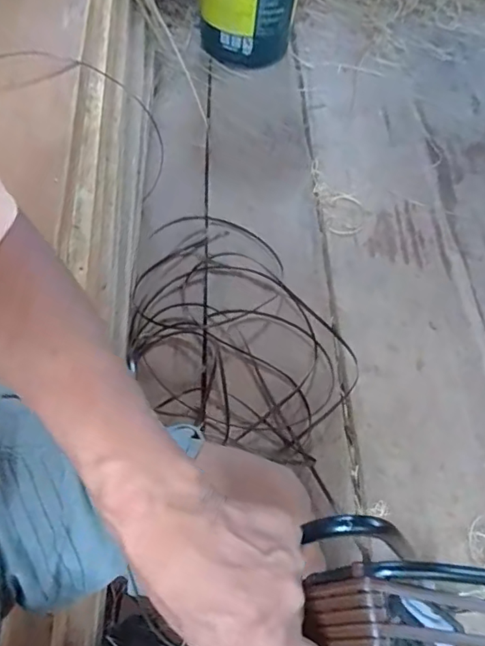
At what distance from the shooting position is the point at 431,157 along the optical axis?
4.615 feet

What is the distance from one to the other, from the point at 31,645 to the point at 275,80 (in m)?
1.53

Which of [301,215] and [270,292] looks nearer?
[270,292]

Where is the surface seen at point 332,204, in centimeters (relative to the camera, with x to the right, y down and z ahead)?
(21.2, -26.6, 128.0)

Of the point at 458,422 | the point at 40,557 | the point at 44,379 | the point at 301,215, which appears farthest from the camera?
the point at 301,215

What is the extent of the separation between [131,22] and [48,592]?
4.760 feet

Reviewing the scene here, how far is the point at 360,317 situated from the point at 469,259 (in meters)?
0.34

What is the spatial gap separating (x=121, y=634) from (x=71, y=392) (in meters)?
0.52

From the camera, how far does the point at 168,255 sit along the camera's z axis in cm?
115.3

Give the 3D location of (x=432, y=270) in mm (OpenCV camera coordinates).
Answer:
(420, -105, 1182)

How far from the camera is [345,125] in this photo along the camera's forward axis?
1.48 meters

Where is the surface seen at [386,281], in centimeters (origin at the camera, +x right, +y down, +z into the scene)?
(31.0, -7.8, 114.3)

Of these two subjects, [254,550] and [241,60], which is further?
[241,60]

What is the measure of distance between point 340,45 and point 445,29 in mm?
372

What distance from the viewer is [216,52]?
1637 millimetres

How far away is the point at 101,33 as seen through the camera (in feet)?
3.93

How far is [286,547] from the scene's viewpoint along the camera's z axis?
0.25 metres

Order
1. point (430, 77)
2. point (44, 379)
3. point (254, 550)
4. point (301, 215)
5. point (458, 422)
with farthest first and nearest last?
point (430, 77) > point (301, 215) > point (458, 422) > point (44, 379) > point (254, 550)

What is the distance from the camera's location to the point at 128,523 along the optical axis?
0.793ft

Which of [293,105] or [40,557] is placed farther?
[293,105]

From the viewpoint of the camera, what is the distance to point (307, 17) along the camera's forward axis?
6.104ft

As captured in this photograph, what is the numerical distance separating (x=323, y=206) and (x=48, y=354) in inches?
42.42

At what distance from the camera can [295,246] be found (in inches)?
46.56
